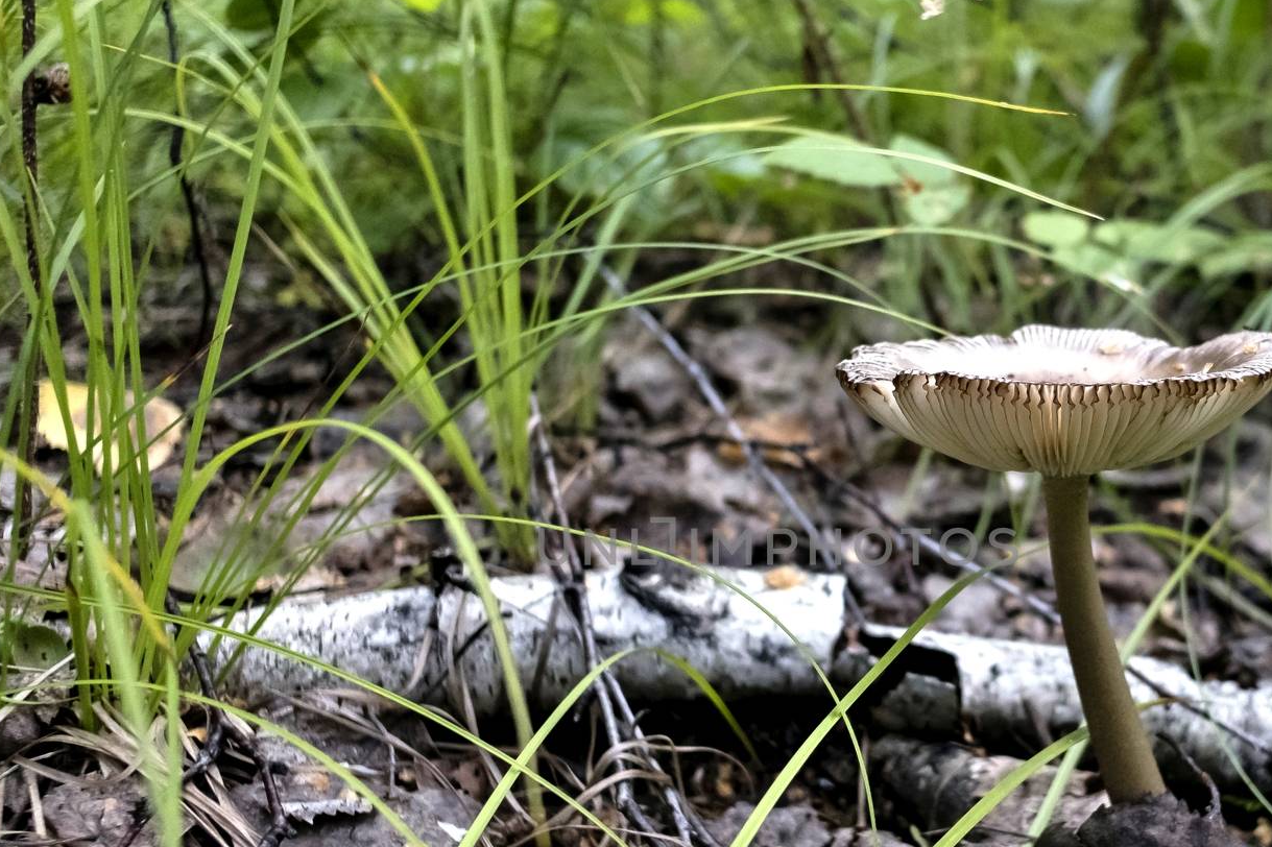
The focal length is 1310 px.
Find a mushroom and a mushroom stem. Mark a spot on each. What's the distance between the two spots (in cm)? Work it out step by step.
Mushroom: at (1072, 443), depth ≈ 22.7 cm
Mushroom stem: at (1096, 649), depth ≈ 24.9 cm
Difference in the image plane ≈ 3.9 cm
Depth difference = 24.9 - 22.7 = 2.2 cm
Distance = √(difference in the image plane² + depth difference²) = √(3.9² + 2.2²) = 4.5 cm
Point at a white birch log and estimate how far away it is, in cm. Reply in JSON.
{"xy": [778, 664], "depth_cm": 29.2}
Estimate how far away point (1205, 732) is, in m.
0.293
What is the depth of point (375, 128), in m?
0.396
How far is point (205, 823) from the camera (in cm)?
21.5
